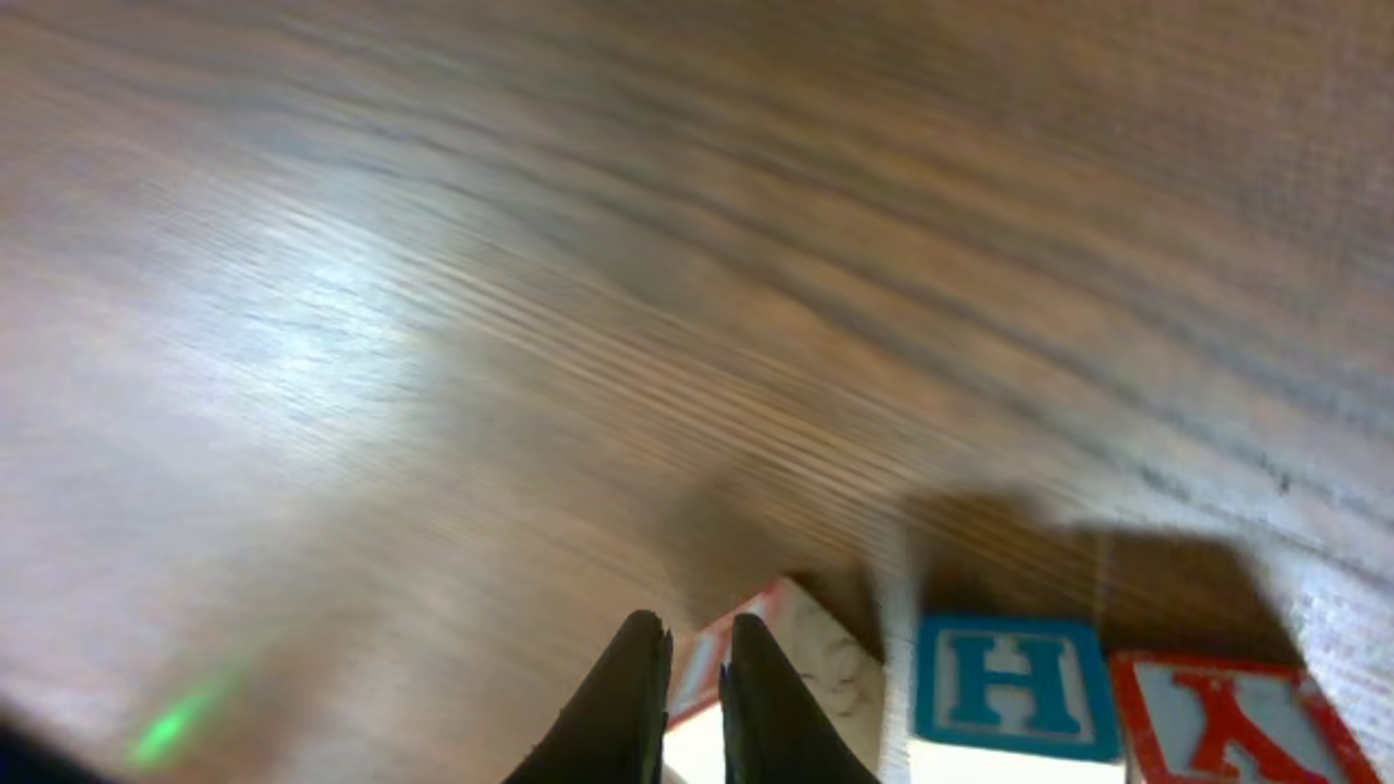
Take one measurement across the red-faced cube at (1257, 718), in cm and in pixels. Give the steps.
Physical span ≈ 3.2 cm
Edge pixels: (1120, 718), (1338, 718)
Apparent span = 1338 - 1120 = 218 px
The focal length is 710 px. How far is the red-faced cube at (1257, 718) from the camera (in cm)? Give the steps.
Distance from the camera = focal length · physical span / apparent span = 710 · 3.2 / 218 = 10.4 cm
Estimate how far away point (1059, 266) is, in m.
0.104
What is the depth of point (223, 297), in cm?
16.1
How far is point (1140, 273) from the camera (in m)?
0.101
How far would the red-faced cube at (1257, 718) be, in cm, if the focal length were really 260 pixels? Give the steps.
Distance from the camera = focal length · physical span / apparent span = 260 · 3.2 / 218 = 3.8 cm
